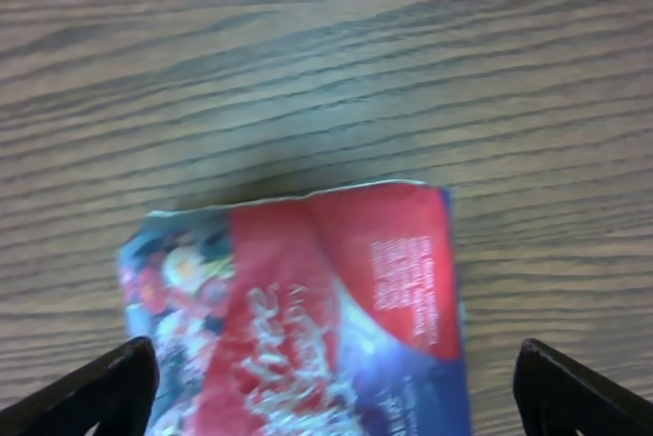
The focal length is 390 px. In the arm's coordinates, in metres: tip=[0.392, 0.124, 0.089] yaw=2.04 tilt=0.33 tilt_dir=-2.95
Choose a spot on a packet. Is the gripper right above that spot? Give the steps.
Packet: at (312, 316)
Where the gripper would land: (324, 311)
Error right in the picture ≈ -0.004 m
Error up in the picture ≈ -0.003 m
Picture right, in the arm's axes = (cos(yaw), sin(yaw)) = (cos(2.04), sin(2.04)) = (-0.452, 0.892)
Picture up, in the arm's axes = (-sin(yaw), cos(yaw)) = (-0.892, -0.452)
Move = error right · picture right + error up · picture up = -0.004 · (-0.452, 0.892) + (-0.003) · (-0.892, -0.452) = (0.004, -0.002) m
Target = tip + move = (0.392, 0.124) + (0.004, -0.002) = (0.396, 0.122) m
Distance to move = √(0.004² + (-0.002)²) = 0.004 m
Lined up (within 0.02 m)? 0.004 < 0.02, so yes
